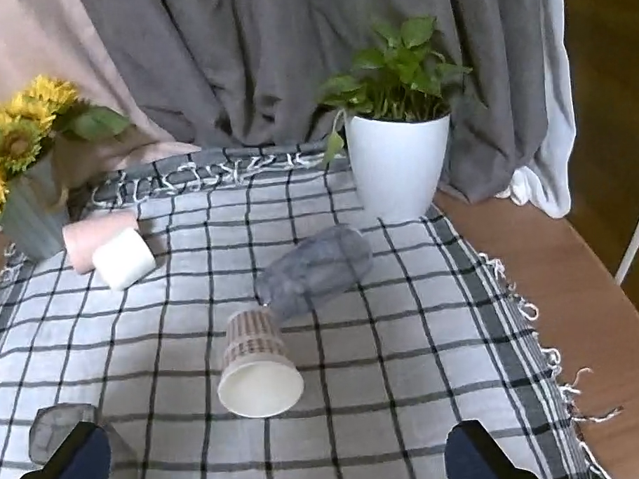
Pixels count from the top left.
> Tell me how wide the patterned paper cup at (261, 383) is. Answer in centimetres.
Around 6.4 cm, I'd say.
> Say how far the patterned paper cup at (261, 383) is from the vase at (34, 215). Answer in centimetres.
Straight line: 45.2 cm.
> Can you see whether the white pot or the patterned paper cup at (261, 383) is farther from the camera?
The more distant is the white pot.
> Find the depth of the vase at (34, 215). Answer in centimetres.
Its depth is about 56.8 cm.
